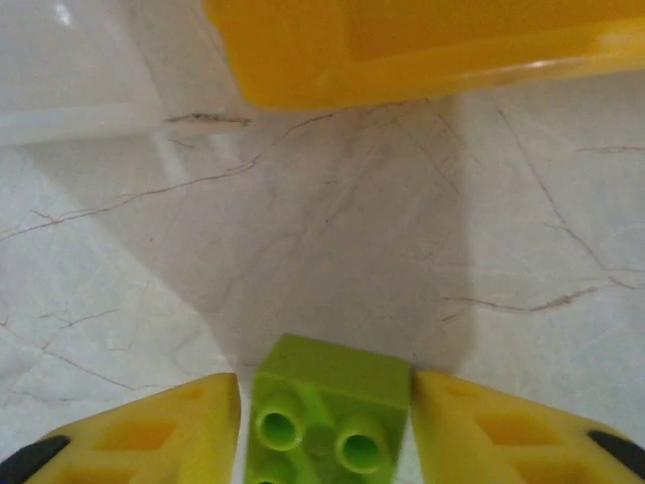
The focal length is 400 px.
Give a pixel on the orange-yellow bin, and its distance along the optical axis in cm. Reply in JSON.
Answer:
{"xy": [403, 40], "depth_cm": 4.5}

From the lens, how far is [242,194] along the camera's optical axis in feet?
0.30

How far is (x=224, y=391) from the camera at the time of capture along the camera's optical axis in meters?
0.08

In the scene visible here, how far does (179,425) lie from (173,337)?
42mm

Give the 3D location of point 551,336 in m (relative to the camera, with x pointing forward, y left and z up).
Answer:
(0.084, -0.050, -0.020)

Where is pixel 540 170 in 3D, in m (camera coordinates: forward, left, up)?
(0.079, -0.045, 0.014)

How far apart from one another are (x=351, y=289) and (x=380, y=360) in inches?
0.69

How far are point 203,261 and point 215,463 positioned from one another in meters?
0.04

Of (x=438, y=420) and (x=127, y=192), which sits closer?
(x=438, y=420)

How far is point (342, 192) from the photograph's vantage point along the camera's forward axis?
0.288ft

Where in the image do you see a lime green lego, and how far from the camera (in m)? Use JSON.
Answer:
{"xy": [332, 403], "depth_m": 0.079}

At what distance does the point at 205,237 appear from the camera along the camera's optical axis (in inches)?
3.83

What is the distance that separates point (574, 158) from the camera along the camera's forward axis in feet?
0.25

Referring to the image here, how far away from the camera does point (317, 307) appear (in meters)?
0.10

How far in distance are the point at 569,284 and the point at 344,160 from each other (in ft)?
0.18

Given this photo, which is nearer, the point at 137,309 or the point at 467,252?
the point at 467,252

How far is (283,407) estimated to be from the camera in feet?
0.26

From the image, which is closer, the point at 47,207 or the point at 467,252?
the point at 467,252

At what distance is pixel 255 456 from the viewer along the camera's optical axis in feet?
0.28
